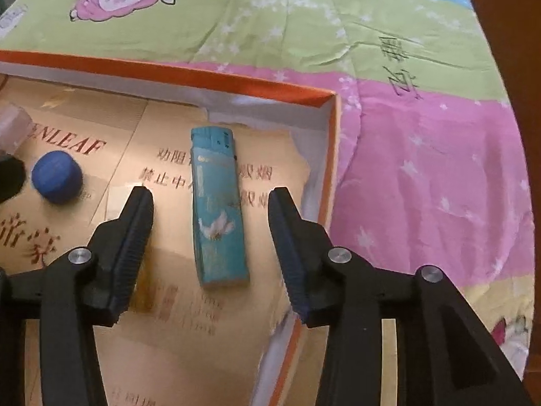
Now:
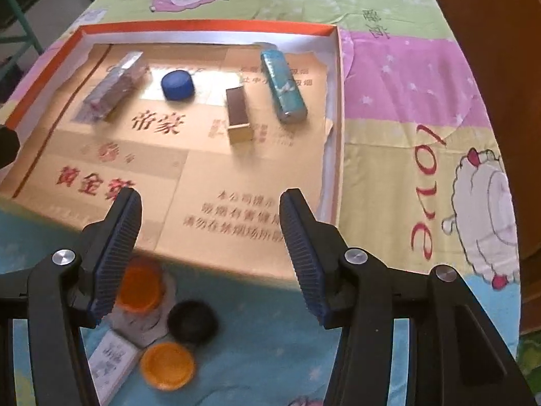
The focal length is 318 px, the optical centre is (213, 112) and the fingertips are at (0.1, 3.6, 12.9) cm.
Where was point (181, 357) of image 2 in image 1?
out of view
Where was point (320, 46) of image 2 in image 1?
[304, 120]
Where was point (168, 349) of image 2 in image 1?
out of view
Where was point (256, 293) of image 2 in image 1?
out of view
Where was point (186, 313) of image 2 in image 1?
out of view
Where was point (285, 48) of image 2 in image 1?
[244, 116]
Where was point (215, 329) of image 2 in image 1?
out of view
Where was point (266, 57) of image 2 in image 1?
[197, 144]
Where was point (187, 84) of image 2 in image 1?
[68, 182]
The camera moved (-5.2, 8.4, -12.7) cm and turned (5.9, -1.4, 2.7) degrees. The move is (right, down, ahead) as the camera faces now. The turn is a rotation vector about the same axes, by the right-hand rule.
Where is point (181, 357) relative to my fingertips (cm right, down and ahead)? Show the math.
Same point in image 1: out of view, so can't triangulate
Depth by eye ~ 14.1 cm
Right of the camera ~ -1.8 cm
Down from the camera ~ 13.9 cm
Offset = (right, down, depth) - fingertips = (-1.8, 13.9, 14.1) - (0.1, 3.6, 12.9) = (-1.9, 10.3, 1.2) cm
Between the fingers? no
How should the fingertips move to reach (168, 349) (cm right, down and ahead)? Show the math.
Same point in image 1: out of view, so can't triangulate
Depth by eye ~ 14.5 cm
Right of the camera ~ -2.6 cm
Down from the camera ~ 13.7 cm
Offset = (right, down, depth) - fingertips = (-2.6, 13.7, 14.5) - (0.1, 3.6, 12.9) = (-2.7, 10.1, 1.6) cm
Between the fingers? no
